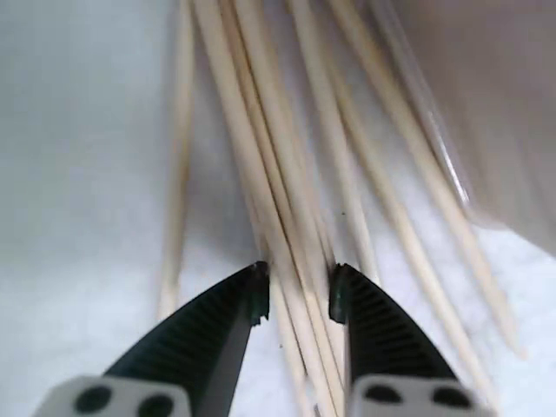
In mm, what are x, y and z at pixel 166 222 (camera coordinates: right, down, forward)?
(-38, 7, 141)

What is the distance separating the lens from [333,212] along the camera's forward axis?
139 millimetres

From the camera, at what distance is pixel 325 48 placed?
12.5 centimetres

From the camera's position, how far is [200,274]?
144 millimetres

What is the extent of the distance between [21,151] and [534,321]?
0.209 metres

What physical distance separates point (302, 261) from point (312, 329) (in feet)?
0.089

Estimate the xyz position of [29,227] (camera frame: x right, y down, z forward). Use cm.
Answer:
(-8.3, 0.8, 13.5)

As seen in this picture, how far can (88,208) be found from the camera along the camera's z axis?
0.448ft

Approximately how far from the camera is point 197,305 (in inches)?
4.21

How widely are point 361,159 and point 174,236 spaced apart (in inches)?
2.79

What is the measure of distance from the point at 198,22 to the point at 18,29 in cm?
5.4

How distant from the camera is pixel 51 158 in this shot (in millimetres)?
130

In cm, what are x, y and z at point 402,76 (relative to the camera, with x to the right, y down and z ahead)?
(4.3, -4.1, 13.1)

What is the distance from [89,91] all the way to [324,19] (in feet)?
0.256

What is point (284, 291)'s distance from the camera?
0.139 metres

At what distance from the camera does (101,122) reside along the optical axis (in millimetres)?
130

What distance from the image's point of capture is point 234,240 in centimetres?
14.0
